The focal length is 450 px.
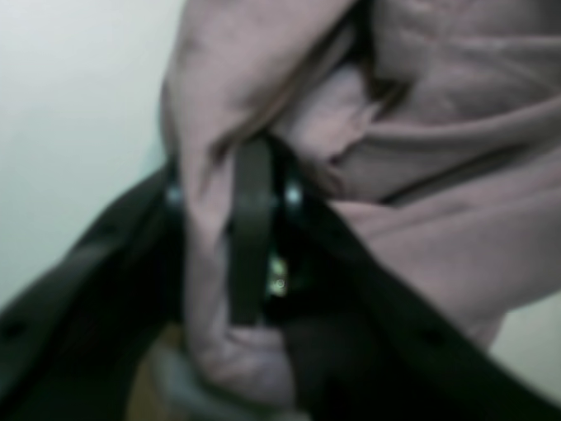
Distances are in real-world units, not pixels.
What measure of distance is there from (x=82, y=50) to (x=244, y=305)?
80 mm

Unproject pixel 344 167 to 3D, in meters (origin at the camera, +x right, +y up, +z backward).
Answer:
(0.017, 0.012, -0.127)

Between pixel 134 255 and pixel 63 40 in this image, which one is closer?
pixel 134 255

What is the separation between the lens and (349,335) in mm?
77

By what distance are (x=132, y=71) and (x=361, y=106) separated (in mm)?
65

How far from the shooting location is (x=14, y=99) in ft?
0.35

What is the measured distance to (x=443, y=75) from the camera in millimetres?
129

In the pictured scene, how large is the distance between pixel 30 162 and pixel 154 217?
0.156 ft

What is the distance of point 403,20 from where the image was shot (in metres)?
0.12

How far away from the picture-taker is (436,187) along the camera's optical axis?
139 mm

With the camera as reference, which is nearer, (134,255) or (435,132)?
(134,255)

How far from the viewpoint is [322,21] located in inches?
4.41

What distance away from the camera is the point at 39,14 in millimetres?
109

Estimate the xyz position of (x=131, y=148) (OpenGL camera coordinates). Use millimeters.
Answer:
(-42, 18, -123)

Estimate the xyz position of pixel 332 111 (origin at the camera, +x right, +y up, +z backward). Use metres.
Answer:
(0.013, 0.027, -0.123)

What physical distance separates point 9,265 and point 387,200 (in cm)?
10.8

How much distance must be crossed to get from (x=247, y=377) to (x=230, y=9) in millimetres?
86

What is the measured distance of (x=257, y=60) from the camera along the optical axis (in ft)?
0.34

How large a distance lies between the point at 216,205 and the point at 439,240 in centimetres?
7.1

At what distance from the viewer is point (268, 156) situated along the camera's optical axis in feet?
0.34
